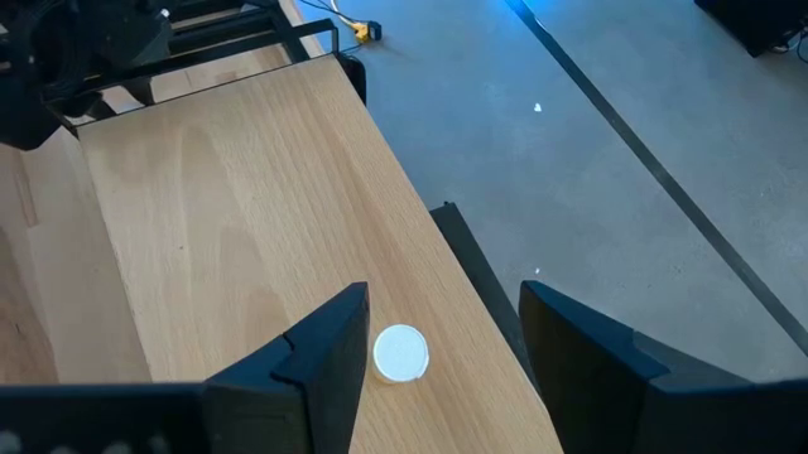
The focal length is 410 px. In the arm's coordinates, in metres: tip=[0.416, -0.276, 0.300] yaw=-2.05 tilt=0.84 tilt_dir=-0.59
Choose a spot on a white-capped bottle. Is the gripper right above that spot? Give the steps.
White-capped bottle: at (403, 353)
Going straight down, the gripper lands at: (410, 357)
Error right in the picture ≈ -0.003 m
Error up in the picture ≈ 0.002 m
Picture right, in the arm's axes = (cos(yaw), sin(yaw)) = (cos(-2.05), sin(-2.05)) = (-0.461, -0.887)
Picture up, in the arm's axes = (-sin(yaw), cos(yaw)) = (0.887, -0.461)
Move = error right · picture right + error up · picture up = -0.003 · (-0.461, -0.887) + 0.002 · (0.887, -0.461) = (0.003, 0.002) m
New position = tip + move = (0.416, -0.276) + (0.003, 0.002) = (0.419, -0.274) m
Distance to move = √(0.003² + 0.002²) = 0.004 m
Lined up (within 0.02 m)? 0.004 < 0.02, so yes
